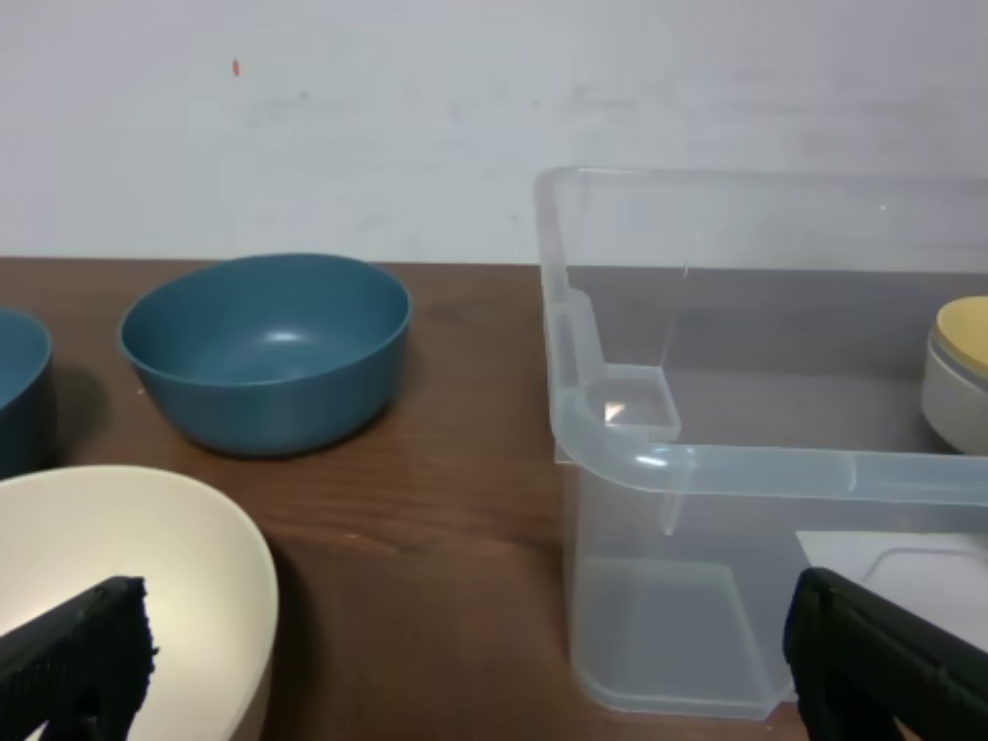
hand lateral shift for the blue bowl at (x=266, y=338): left by 0.133 meters
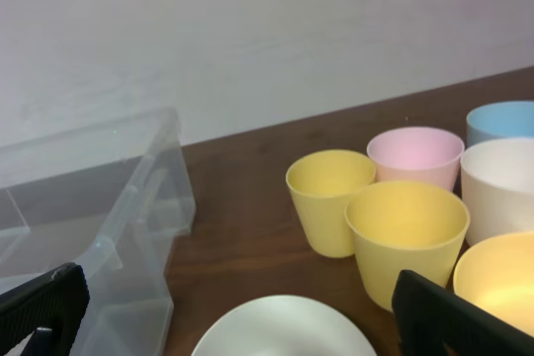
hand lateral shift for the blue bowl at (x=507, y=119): right by 0.265 meters
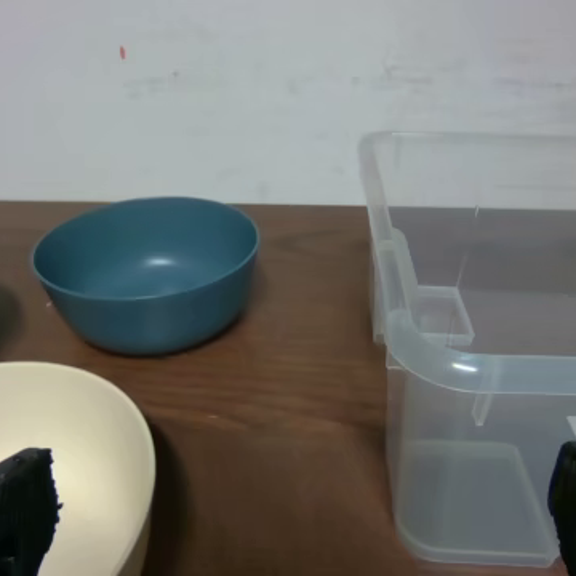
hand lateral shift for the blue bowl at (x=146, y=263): left by 0.133 meters
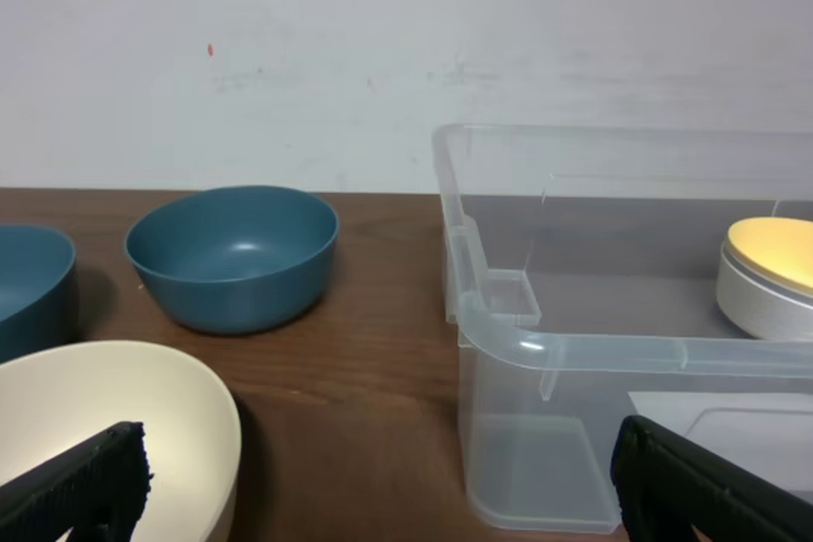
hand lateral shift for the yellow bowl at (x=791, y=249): right by 0.302 meters
